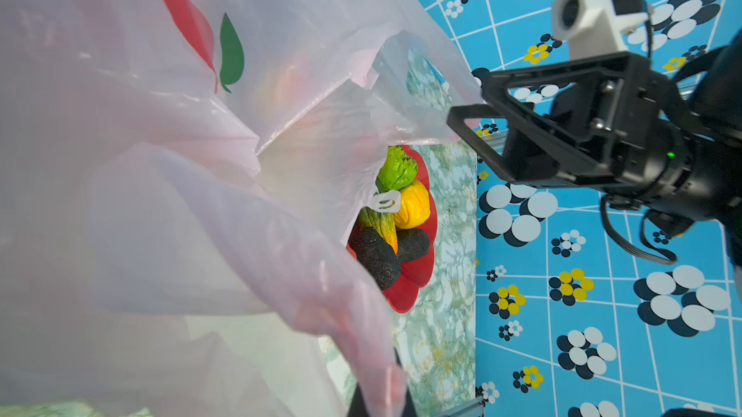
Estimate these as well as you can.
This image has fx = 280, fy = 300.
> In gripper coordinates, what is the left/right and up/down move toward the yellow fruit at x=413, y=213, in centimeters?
Right: 6 cm, down: 12 cm.
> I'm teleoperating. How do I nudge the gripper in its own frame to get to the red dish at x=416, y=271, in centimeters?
Right: 7 cm, down: 22 cm, forward: 31 cm.
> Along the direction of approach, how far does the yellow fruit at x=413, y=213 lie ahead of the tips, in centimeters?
~32 cm.
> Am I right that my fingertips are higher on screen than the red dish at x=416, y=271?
No.
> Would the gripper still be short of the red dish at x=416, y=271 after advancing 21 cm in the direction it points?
Yes.
